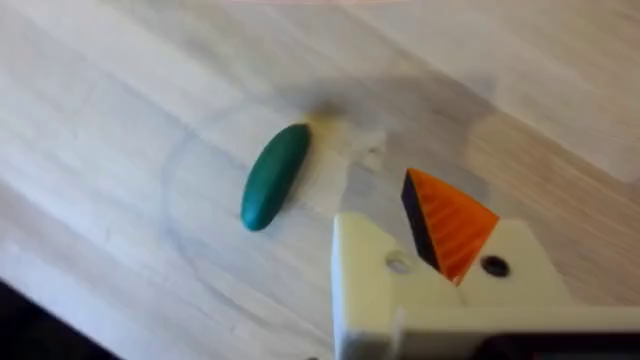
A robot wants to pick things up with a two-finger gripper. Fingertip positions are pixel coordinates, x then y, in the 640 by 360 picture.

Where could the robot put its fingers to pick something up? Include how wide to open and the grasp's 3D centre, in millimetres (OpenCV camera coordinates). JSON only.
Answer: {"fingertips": [[248, 160], [305, 190]], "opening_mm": 55, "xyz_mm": [-34, -7, 307]}

